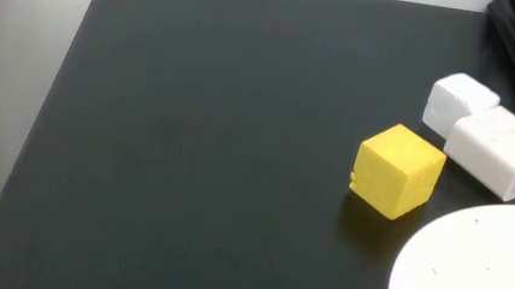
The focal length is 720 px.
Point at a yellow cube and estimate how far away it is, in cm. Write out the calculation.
Pixel: (397, 167)
Edge pixels: (360, 147), (430, 195)
Apparent size = sqrt((430 - 360)^2 + (195 - 147)^2) = 85 px
Real size ≈ 5.4 cm
Distance from the camera = focal length * real size / apparent size = 720 * 5.4 / 85 = 45.7 cm
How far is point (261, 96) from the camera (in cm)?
52.4
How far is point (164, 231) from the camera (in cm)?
40.4
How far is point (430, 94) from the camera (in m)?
0.553
